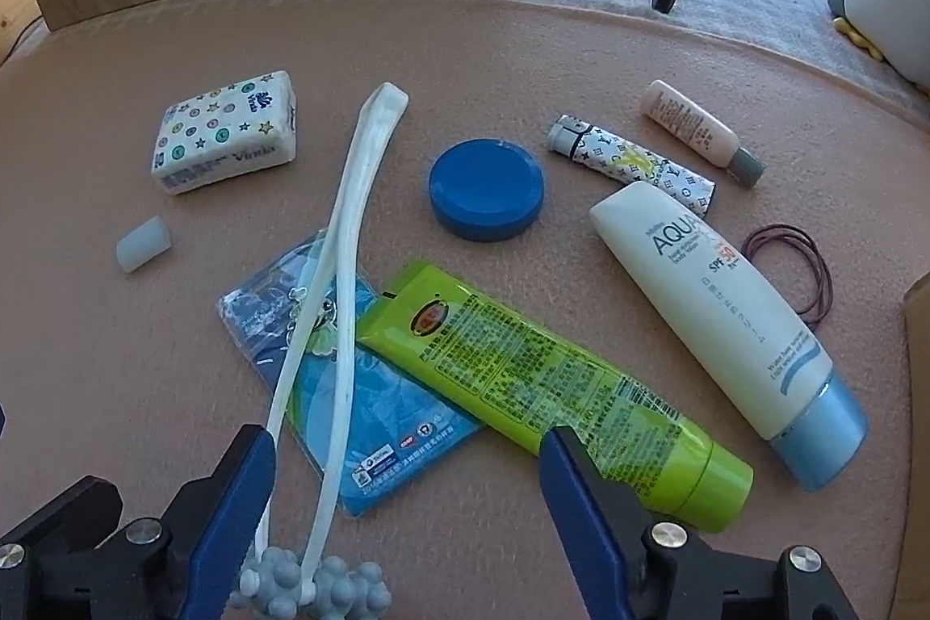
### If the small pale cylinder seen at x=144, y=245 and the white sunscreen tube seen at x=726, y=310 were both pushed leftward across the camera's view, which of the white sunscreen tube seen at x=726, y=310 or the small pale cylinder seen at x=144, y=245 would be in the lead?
the small pale cylinder

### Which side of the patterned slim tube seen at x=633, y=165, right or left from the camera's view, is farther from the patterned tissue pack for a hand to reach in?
right

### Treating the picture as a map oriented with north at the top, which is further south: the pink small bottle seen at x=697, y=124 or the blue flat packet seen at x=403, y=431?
the blue flat packet

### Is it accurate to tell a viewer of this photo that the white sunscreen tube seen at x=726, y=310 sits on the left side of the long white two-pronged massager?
no

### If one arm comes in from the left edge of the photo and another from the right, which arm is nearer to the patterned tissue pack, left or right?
left

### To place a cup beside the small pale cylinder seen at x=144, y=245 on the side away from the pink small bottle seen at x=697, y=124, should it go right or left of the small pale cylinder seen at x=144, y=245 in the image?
left

